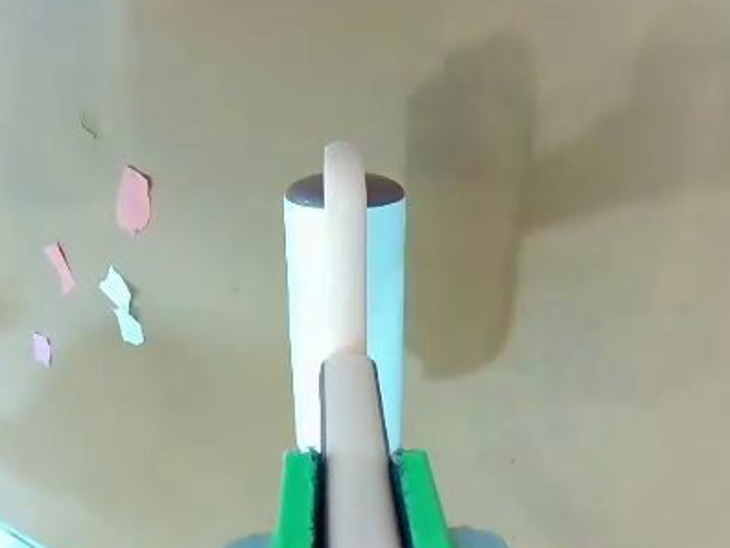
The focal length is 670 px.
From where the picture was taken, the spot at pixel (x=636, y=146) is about 24.2 cm away.
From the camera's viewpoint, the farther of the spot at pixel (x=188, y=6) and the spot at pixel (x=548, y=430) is the spot at pixel (x=188, y=6).
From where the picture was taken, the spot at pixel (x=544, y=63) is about 25.2 cm away.
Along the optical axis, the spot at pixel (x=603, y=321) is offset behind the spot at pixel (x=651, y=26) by 3.6 cm.
